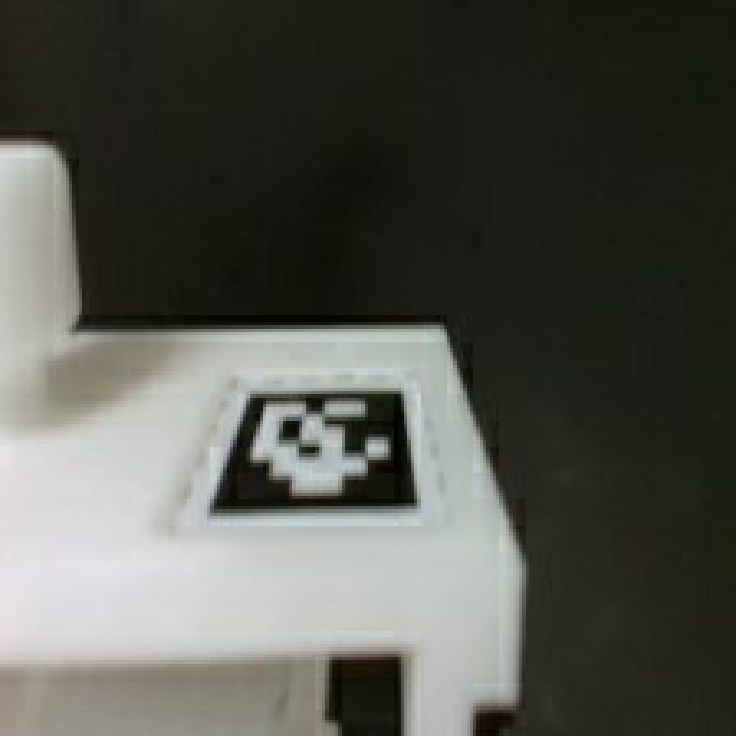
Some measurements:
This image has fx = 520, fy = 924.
measured depth of the point at (425, 162)	121 mm
the point at (517, 60) or the point at (560, 520) in front	the point at (517, 60)
the point at (399, 195) z distance from camera	123 mm
the point at (685, 441) depth from viewpoint	135 mm
sensor-to-point at (333, 192) distance	122 mm
the point at (717, 576) camera range	143 mm
the point at (717, 576) → the point at (685, 441) length	27 mm
